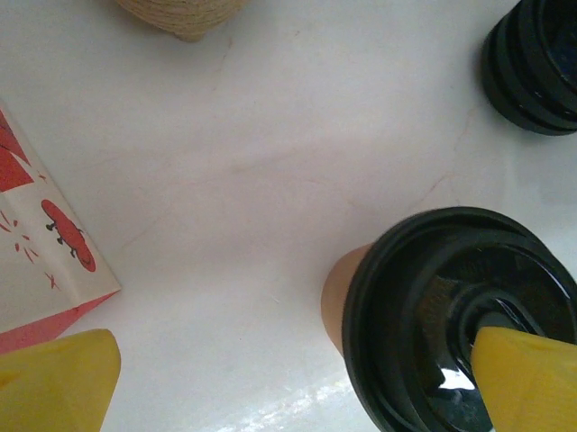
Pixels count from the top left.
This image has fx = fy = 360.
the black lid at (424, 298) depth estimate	107 mm
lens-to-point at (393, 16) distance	234 mm
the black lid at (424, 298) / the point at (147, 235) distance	147 mm
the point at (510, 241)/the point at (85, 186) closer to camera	the point at (510, 241)
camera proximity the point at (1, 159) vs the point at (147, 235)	the point at (1, 159)
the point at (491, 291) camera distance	110 mm
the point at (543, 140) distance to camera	244 mm
